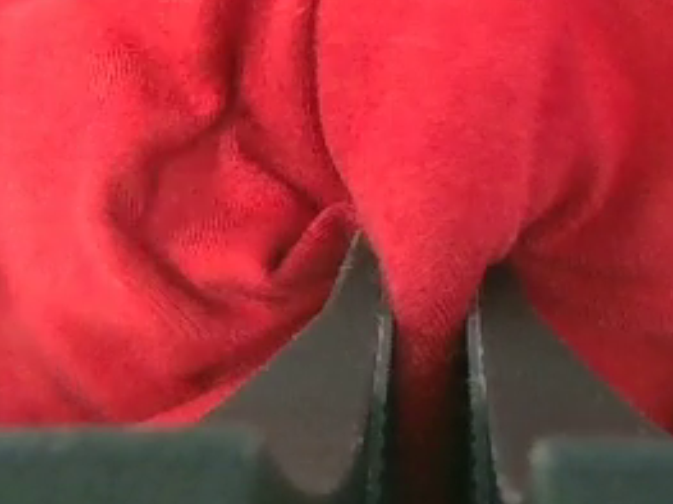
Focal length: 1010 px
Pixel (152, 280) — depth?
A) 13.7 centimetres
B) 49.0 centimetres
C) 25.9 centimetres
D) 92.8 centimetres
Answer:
A
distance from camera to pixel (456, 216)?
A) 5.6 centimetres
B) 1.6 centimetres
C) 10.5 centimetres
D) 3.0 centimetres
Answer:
C
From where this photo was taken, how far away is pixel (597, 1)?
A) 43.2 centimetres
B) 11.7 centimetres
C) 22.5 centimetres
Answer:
B
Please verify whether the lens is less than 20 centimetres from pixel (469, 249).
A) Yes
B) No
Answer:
A
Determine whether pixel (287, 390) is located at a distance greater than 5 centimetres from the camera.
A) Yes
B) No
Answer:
A
